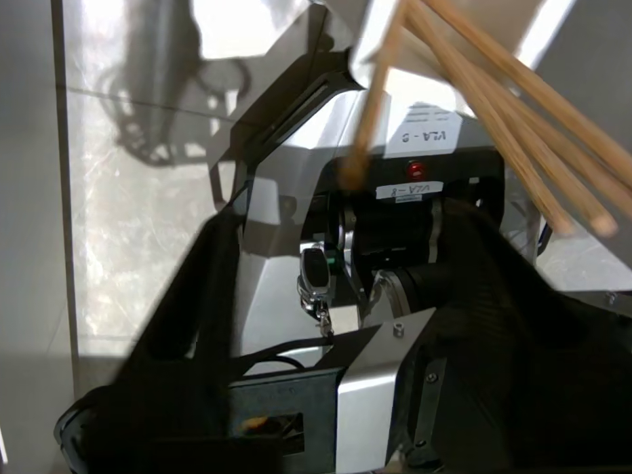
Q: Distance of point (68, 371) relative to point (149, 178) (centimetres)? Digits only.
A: 50.6
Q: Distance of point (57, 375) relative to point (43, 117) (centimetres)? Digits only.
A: 52.7
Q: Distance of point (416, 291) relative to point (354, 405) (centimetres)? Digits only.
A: 17.1
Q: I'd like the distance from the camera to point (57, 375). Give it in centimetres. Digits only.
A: 87.2
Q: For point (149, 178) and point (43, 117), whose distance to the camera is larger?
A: point (149, 178)
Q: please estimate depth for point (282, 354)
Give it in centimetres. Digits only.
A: 37.6
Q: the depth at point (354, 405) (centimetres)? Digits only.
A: 36.5
